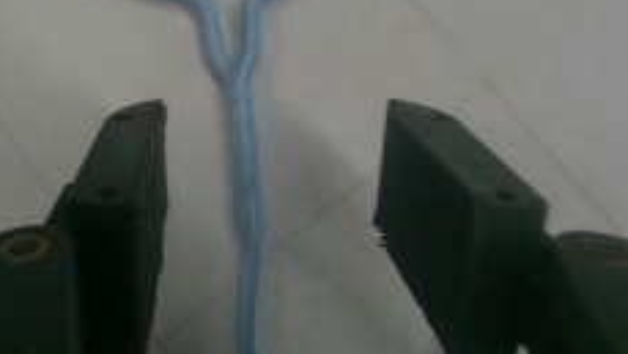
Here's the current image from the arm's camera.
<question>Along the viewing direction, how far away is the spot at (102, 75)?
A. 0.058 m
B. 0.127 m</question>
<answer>B.</answer>
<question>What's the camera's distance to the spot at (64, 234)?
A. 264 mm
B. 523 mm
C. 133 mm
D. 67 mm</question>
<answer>D.</answer>
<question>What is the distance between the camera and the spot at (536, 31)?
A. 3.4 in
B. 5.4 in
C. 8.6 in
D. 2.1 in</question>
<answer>B.</answer>
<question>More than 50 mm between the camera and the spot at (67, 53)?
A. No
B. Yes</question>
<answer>B.</answer>
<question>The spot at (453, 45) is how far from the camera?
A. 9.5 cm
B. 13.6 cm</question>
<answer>B.</answer>
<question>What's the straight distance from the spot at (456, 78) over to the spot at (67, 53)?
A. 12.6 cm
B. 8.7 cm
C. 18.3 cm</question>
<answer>B.</answer>
